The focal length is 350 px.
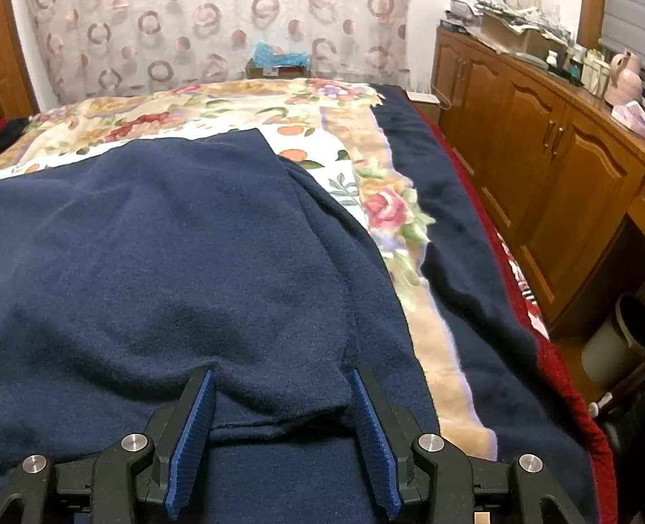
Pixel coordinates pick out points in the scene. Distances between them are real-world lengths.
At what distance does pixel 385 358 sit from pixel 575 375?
124.7 centimetres

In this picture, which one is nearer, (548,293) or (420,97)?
(548,293)

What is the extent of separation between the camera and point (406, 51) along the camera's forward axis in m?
1.707

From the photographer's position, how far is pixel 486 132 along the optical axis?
4.592 feet

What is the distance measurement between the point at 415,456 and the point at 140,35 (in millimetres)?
2183

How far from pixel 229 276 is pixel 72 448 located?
9.0cm

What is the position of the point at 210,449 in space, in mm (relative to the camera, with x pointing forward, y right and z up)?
(97, -35, -60)

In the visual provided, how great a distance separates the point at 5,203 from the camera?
162mm

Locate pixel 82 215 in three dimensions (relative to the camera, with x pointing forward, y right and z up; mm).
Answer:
(154, -126, 27)

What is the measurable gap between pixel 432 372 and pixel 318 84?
3.661 feet

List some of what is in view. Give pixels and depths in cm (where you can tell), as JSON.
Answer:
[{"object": "bin", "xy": [623, 337]}, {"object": "floral cover", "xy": [363, 184]}, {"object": "dark blanket", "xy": [459, 252], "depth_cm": 57.9}]

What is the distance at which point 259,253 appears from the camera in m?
0.145

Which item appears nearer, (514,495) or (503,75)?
(514,495)

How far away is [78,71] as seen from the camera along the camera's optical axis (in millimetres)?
1513

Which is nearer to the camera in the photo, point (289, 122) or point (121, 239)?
point (121, 239)

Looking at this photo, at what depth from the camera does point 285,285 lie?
136mm

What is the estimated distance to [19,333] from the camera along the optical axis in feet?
0.320

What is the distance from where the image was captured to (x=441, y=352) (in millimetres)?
444
